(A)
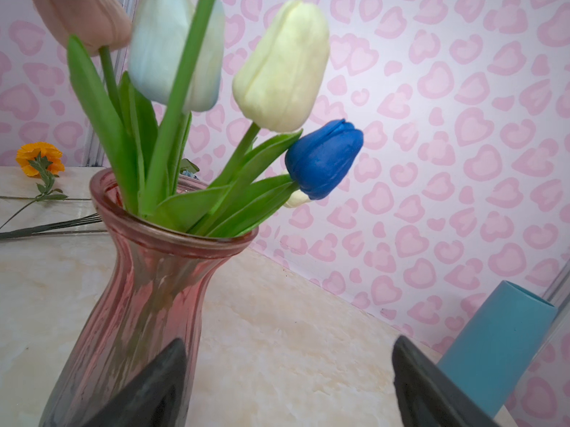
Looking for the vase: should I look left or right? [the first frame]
right
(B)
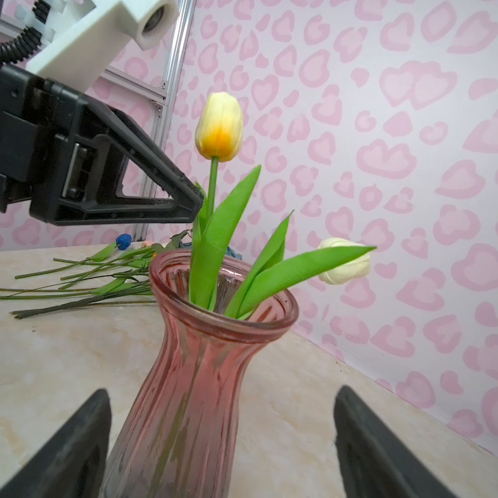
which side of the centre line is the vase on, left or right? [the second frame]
left
